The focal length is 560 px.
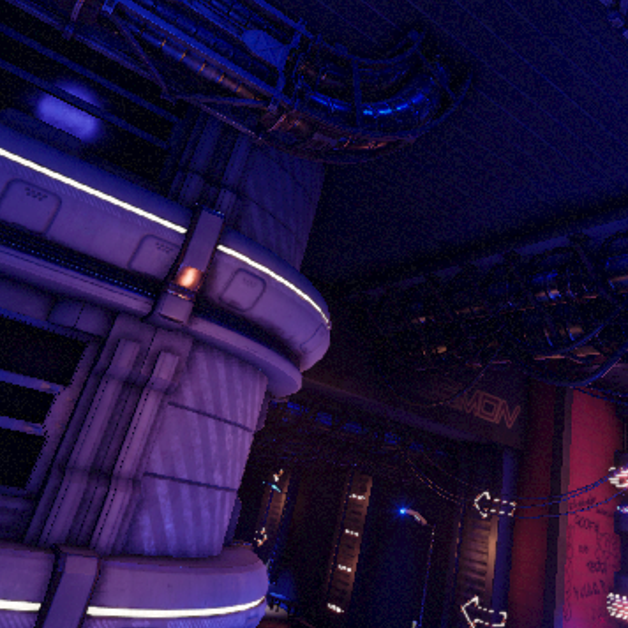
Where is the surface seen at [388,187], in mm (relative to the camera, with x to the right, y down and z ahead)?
(1811, -3046, 13023)

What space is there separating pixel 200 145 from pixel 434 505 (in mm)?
22858

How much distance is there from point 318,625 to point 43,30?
29.8 meters

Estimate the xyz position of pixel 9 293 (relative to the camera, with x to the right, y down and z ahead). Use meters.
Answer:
(-4.08, -0.36, 8.30)

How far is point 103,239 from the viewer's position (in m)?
7.97

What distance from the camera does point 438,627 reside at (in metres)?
25.4

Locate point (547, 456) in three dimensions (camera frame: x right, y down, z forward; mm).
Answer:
(9675, 5691, 23214)

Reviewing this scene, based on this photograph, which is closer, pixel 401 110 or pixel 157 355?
pixel 401 110

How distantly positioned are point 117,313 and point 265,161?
3.85 meters

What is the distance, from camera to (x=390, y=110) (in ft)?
25.9

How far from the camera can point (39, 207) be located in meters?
7.57

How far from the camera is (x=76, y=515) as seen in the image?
26.7 ft

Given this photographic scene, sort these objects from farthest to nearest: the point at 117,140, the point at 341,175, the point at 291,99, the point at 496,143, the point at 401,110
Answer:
the point at 341,175
the point at 496,143
the point at 117,140
the point at 401,110
the point at 291,99

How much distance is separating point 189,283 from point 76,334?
1769 mm

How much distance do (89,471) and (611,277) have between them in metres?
10.9

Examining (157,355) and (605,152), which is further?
(605,152)

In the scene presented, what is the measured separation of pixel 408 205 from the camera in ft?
44.6

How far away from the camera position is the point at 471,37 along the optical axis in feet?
26.5

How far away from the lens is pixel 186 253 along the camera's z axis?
327 inches

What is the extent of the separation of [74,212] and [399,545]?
25.6 meters

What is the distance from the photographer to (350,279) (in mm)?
19449

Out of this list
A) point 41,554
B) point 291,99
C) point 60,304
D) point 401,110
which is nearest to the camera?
point 291,99

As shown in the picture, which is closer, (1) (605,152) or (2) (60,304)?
(2) (60,304)
